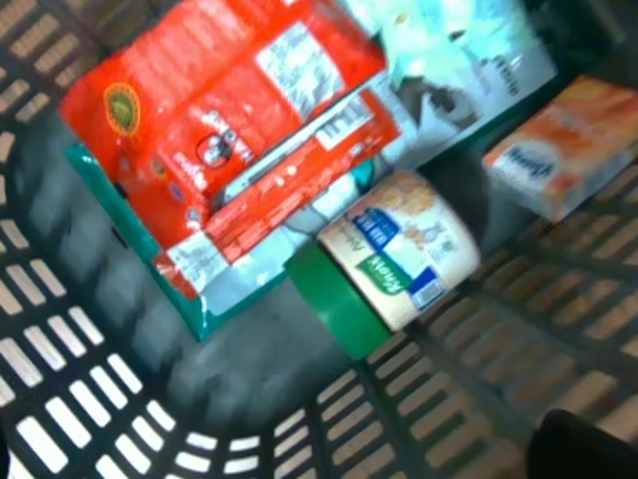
If you slide a sheet of paper down over the printed photo from its top edge, which of the green lid or the orange pack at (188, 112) gets hidden first?
Options: the orange pack | the green lid
the orange pack
If the green lid were turned to face toward the orange pack, which way would it face in the image, right or left?
Options: right | left
left
If this photo were rotated 90 degrees counterclockwise, would the orange pack end up nearer the top or bottom?
Options: top | bottom
bottom
